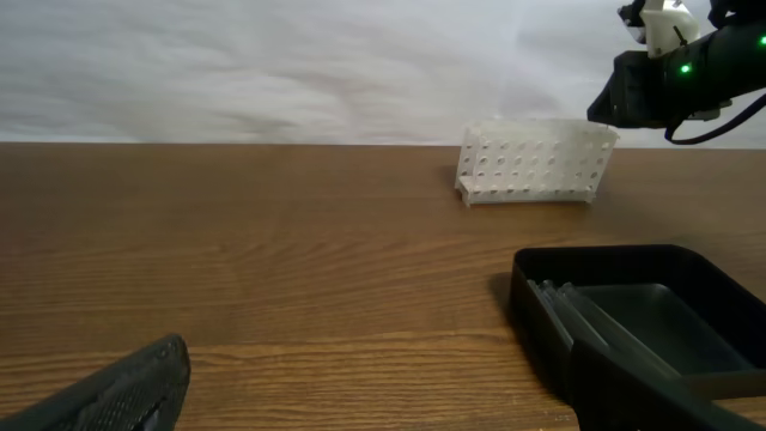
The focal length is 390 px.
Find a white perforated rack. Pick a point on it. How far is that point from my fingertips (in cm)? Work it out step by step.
Where the fingertips would meet: at (376, 359), depth ≈ 9.7 cm
White perforated rack: at (530, 159), depth ≈ 45.7 cm
Forward = object depth − fingertip depth = 45.7 − 9.7 = 36.0 cm
Right of the fingertips ≈ 18.3 cm
Down from the fingertips ≈ -10.3 cm
Distance = √(forward² + right² + down²) = √(36.0² + 18.3² + (-10.3)²) = 41.7 cm
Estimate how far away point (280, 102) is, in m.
0.578
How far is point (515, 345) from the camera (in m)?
0.304
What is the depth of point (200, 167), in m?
0.526
